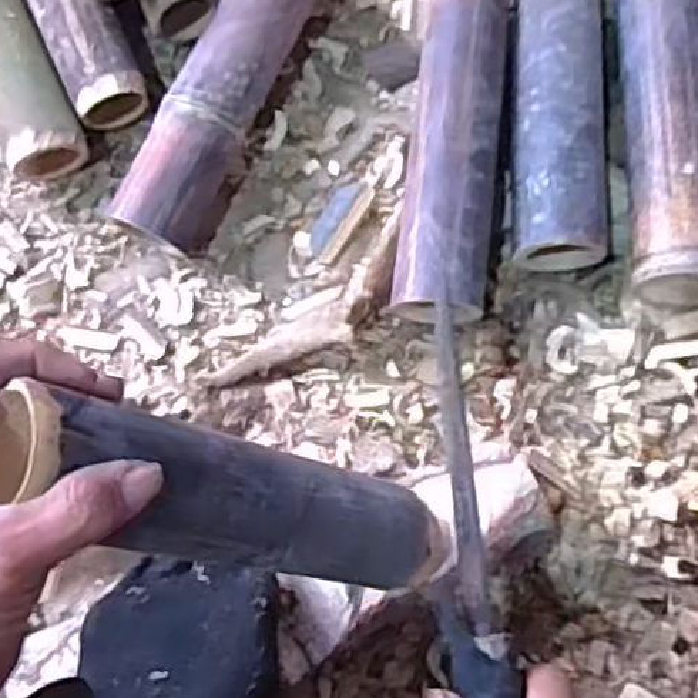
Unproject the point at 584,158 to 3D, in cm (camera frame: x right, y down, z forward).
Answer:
(15.0, -12.5, 60.3)

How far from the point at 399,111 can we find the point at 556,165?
0.130m

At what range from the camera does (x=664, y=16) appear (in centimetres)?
62.6

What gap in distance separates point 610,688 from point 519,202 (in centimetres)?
31.1

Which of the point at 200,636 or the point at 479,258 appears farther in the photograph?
the point at 479,258

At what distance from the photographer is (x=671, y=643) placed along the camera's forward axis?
1.976 feet

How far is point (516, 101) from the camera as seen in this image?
0.633 m

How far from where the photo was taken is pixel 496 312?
0.632 m

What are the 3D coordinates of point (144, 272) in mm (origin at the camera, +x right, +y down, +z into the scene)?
(-145, -55, 629)

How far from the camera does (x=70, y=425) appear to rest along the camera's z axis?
34.9cm

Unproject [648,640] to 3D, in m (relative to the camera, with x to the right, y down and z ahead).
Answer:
(0.185, 0.181, 0.601)

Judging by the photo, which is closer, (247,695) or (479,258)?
(247,695)

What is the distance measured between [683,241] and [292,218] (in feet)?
0.841

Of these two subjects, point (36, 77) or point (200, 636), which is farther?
point (36, 77)

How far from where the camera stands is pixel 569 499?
616mm

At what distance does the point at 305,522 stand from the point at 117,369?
225 mm

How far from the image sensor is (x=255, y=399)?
1.983ft

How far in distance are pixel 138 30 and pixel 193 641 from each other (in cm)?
43.3

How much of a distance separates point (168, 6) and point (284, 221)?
17.0 centimetres

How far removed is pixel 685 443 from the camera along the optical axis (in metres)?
0.625

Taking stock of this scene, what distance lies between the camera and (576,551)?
61.2 centimetres
